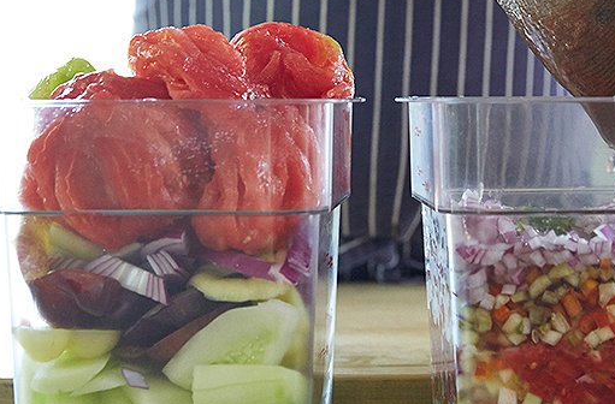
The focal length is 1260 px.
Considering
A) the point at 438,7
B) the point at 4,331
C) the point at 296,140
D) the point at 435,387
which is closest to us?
the point at 296,140

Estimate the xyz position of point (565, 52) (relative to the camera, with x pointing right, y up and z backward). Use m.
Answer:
(0.16, 0.09, -0.76)

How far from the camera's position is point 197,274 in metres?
0.61

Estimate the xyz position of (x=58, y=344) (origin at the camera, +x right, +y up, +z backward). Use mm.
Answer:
(-122, -70, -632)

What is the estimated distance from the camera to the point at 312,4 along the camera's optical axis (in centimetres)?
135

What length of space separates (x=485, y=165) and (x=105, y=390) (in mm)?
219

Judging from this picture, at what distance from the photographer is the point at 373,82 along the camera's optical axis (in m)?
1.36

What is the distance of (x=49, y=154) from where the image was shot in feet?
2.03

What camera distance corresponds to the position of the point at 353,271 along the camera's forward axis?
1258 millimetres

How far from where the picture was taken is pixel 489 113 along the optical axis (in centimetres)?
63

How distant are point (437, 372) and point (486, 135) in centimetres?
16

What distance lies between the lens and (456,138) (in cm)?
63

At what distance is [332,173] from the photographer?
640mm

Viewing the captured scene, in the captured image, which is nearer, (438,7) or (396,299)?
(396,299)

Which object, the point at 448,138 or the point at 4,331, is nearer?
the point at 448,138

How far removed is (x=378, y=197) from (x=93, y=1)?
1311 millimetres

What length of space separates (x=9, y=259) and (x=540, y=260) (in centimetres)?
27

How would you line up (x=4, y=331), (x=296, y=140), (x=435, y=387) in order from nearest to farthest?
(x=296, y=140), (x=435, y=387), (x=4, y=331)

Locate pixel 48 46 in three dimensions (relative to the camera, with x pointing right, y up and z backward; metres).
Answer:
(-0.51, 0.31, -2.49)

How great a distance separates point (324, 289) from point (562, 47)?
23 centimetres

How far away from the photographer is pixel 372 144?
1347mm

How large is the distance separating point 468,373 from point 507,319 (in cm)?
3

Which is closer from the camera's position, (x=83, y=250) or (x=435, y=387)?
(x=83, y=250)
